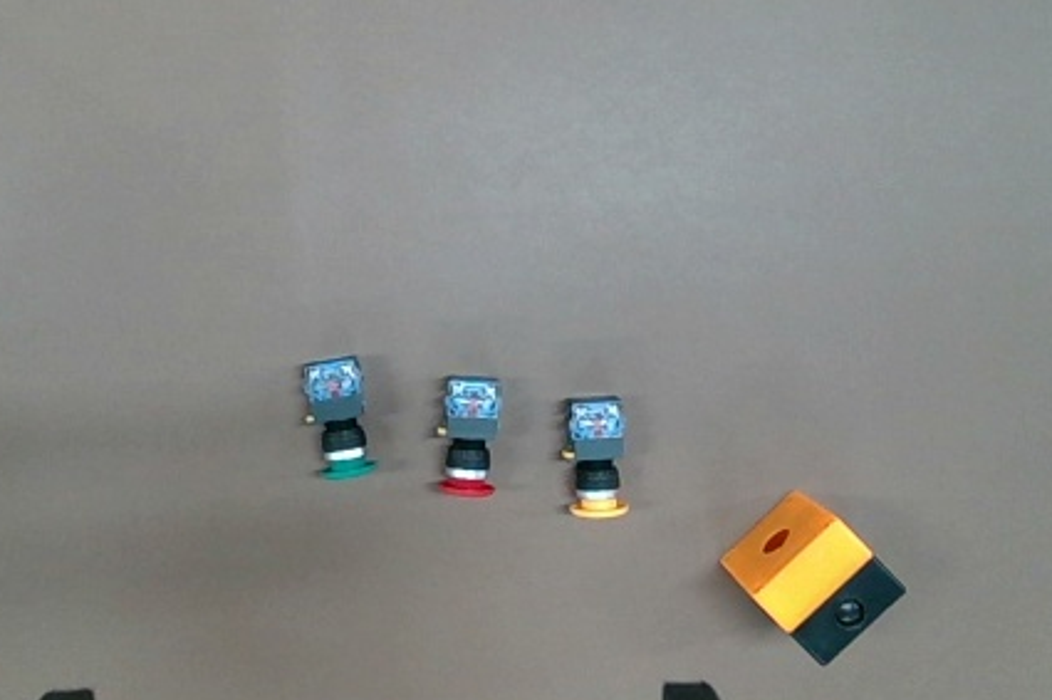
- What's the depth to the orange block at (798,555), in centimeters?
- 58.8 cm
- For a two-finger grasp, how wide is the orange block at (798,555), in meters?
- 0.071 m
